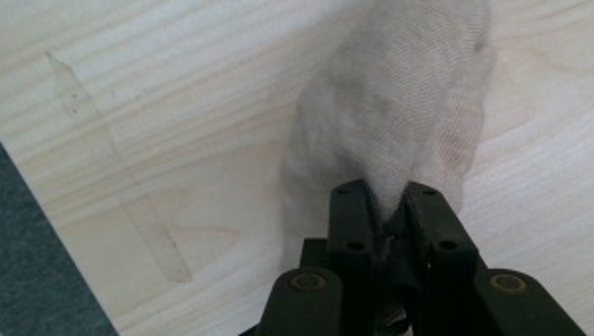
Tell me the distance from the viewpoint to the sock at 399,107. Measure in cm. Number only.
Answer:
9.9
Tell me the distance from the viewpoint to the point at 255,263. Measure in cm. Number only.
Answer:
16.2
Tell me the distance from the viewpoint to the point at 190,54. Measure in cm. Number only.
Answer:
15.3
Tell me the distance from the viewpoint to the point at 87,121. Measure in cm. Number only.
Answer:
15.9
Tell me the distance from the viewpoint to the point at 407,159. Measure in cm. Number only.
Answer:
10.2
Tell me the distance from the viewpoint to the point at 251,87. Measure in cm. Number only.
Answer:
15.3
